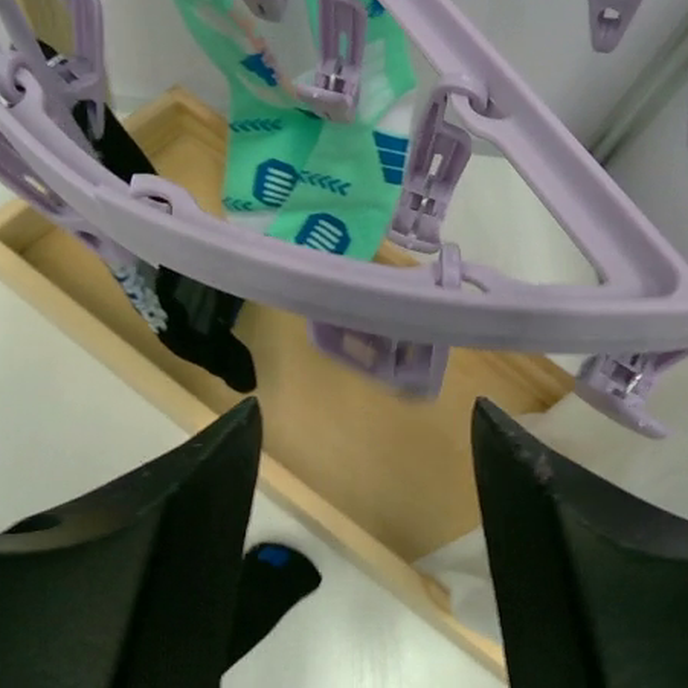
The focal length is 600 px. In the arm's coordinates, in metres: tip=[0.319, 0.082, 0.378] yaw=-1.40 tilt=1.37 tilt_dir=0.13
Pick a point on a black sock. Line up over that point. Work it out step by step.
Black sock: pixel (279, 577)
Where the gripper would land: (274, 568)
Offset right in the picture ≈ 0.005 m
Offset up in the picture ≈ -0.006 m
Picture right, in the arm's axes = (cos(yaw), sin(yaw)) = (cos(-1.40), sin(-1.40)) = (0.170, -0.985)
Picture up, in the arm's axes = (-sin(yaw), cos(yaw)) = (0.985, 0.170)
Move = offset right × picture right + offset up × picture up = 0.005 × (0.170, -0.985) + (-0.006) × (0.985, 0.170) = (-0.005, -0.006) m
Target = tip + move = (0.319, 0.082) + (-0.005, -0.006) = (0.314, 0.076) m
Distance to move = √((-0.005)² + (-0.006)²) = 0.008 m
Lined up to begin with (within 0.02 m)? 0.008 < 0.02, so yes
